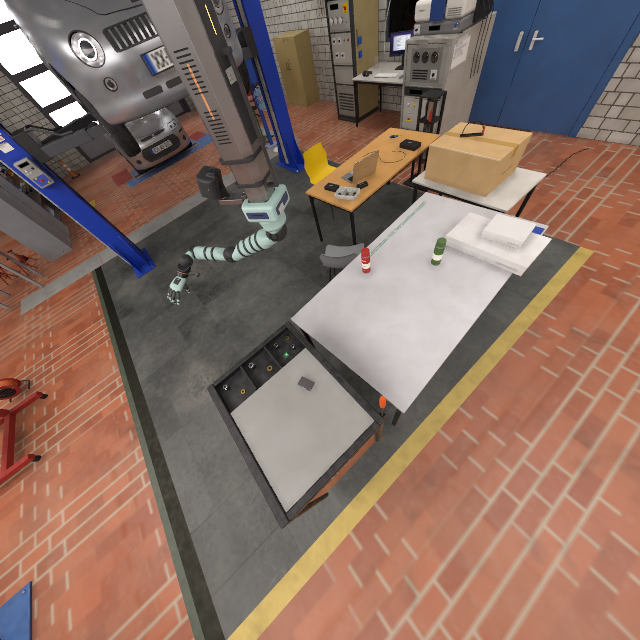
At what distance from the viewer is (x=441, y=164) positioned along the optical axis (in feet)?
6.98

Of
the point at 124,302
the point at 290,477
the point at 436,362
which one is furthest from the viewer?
the point at 124,302

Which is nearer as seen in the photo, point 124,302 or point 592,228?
point 592,228

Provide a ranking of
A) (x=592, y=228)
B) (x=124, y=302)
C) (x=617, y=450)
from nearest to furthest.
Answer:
(x=617, y=450) → (x=592, y=228) → (x=124, y=302)

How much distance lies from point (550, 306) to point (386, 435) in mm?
1969

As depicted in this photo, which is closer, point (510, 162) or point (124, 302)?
point (510, 162)

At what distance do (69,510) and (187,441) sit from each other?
3.899 feet

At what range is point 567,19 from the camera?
2802mm

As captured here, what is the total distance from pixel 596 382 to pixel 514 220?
56.73 inches

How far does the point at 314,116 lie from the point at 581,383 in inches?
284.02

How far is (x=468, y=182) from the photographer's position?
6.737ft

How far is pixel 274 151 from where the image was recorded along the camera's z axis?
5.22m

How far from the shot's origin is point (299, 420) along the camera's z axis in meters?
1.14

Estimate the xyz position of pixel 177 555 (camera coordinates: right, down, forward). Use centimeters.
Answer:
(-110.5, 182.6, 180.4)

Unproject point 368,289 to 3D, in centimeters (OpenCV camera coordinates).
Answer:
(36.9, -23.2, 176.9)

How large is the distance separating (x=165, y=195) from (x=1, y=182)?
2.61 m

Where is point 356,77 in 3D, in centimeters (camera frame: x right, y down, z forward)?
(68.8, -456.8, 438.2)

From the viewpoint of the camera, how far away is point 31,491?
231.6 centimetres

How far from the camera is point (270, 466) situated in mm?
1062

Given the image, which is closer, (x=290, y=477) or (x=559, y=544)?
(x=290, y=477)

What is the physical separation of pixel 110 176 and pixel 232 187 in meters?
4.85

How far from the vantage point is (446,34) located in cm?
272.2

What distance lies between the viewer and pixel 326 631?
1.45 metres
